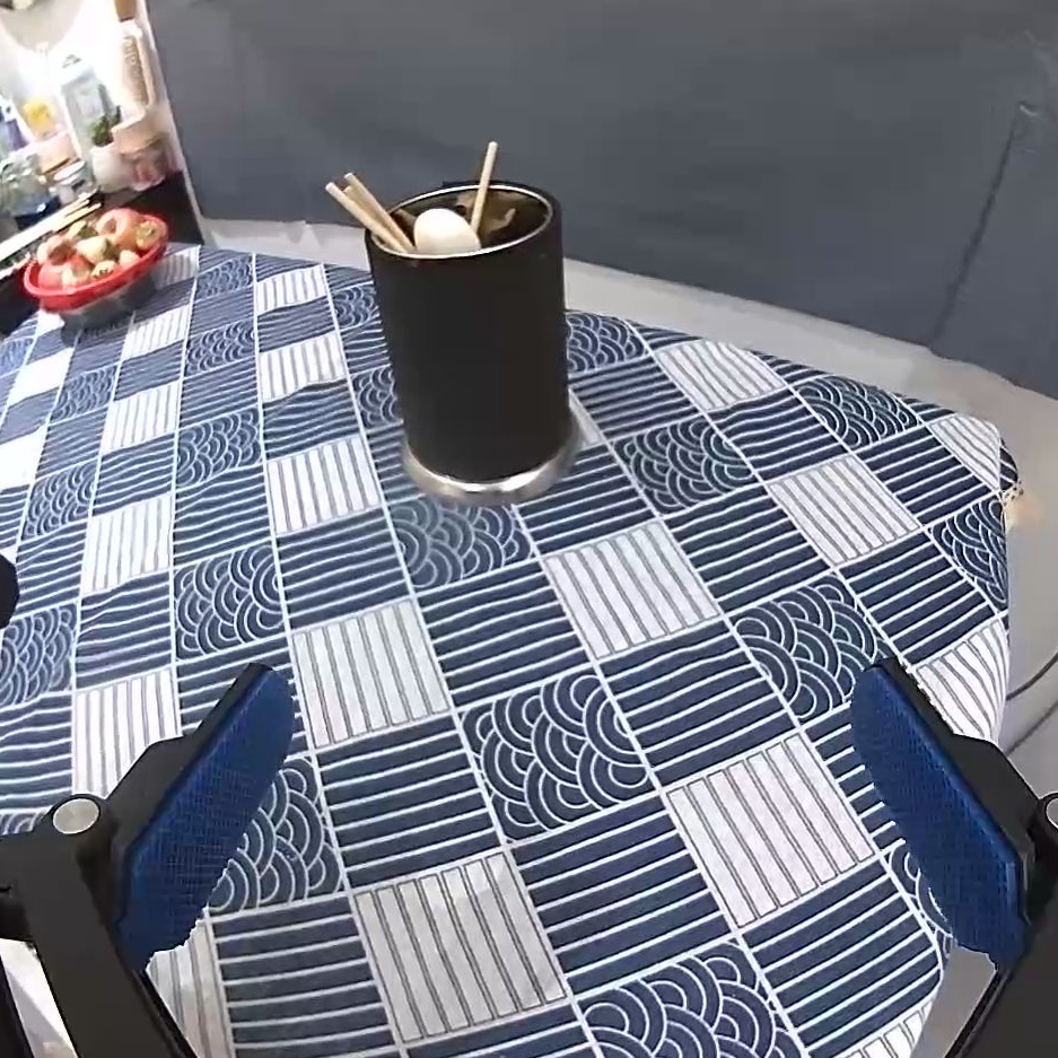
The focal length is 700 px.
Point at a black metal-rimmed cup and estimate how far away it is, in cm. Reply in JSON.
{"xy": [473, 326], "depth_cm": 34.4}
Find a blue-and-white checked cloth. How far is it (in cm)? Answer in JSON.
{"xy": [574, 857], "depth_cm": 26.8}
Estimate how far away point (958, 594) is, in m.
0.352
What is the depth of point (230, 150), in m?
0.728
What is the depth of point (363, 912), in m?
0.249
